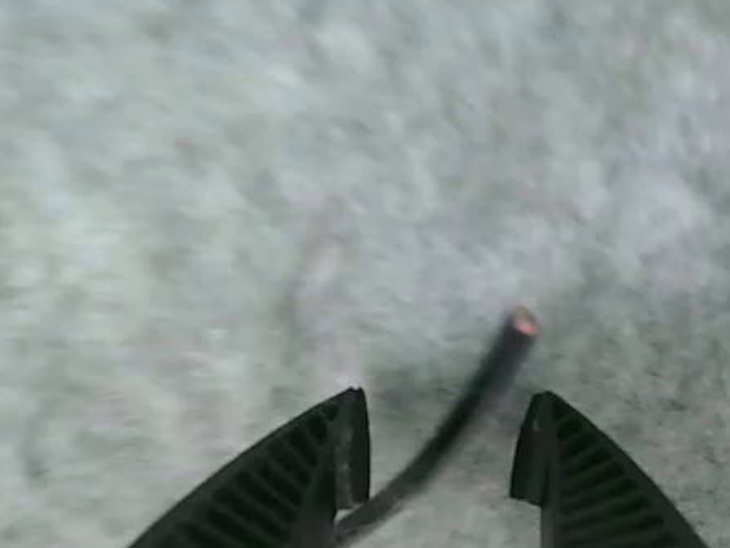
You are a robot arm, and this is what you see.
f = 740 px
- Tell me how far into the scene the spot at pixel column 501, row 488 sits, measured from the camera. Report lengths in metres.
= 0.144
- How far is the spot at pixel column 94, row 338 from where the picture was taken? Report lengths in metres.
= 0.131
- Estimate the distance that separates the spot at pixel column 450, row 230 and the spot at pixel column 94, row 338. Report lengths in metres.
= 0.064
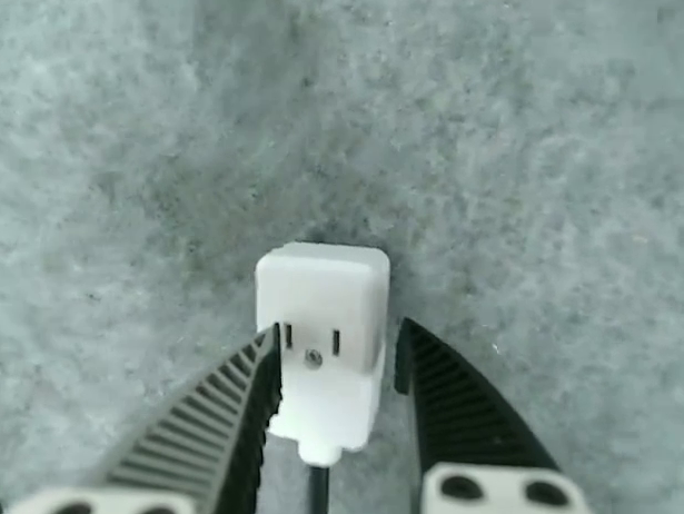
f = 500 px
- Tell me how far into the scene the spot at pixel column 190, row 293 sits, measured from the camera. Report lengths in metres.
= 0.155
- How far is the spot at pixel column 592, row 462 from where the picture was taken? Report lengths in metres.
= 0.152
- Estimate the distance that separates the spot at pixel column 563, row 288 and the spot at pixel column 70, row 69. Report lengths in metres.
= 0.147
